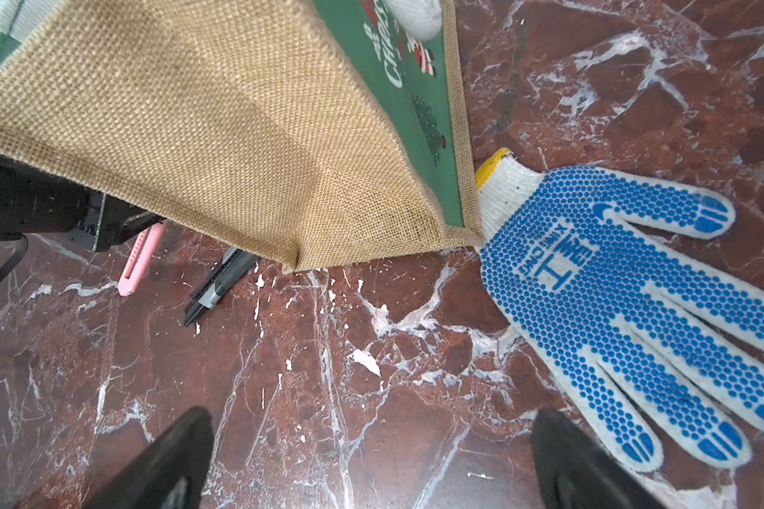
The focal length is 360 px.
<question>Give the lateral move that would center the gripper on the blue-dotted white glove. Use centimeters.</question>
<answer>right by 15.7</answer>
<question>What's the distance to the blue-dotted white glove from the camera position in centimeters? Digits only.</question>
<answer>23.6</answer>
